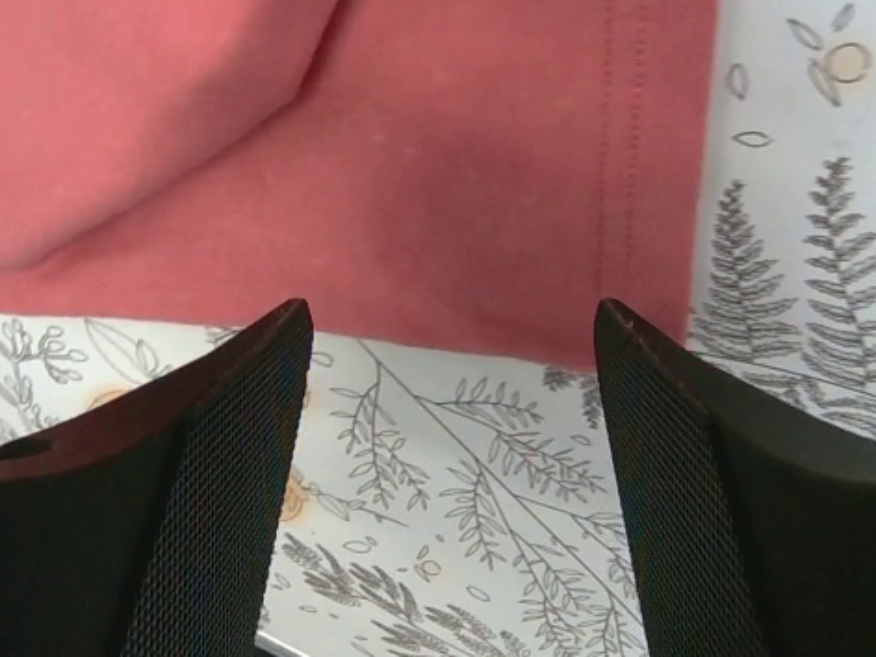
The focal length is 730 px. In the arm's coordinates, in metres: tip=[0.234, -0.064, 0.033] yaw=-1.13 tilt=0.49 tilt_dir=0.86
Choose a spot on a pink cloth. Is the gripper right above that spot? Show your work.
Pink cloth: at (227, 41)
Spot straight below the gripper: (472, 265)
Gap right in the picture ~ -0.042 m
Gap up in the picture ~ 0.054 m
Picture right, in the arm's axes = (cos(yaw), sin(yaw)) = (cos(-1.13), sin(-1.13)) = (0.427, -0.904)
Picture up, in the arm's axes = (-sin(yaw), cos(yaw)) = (0.904, 0.427)
Move = gap right * picture right + gap up * picture up = -0.042 * (0.427, -0.904) + 0.054 * (0.904, 0.427) = (0.031, 0.061) m
New position = tip + move = (0.234, -0.064) + (0.031, 0.061) = (0.265, -0.003) m
Length of the move = sqrt(0.031**2 + 0.061**2) = 0.068 m
Lined up (within 0.02 m)? 0.068 >= 0.02, so no
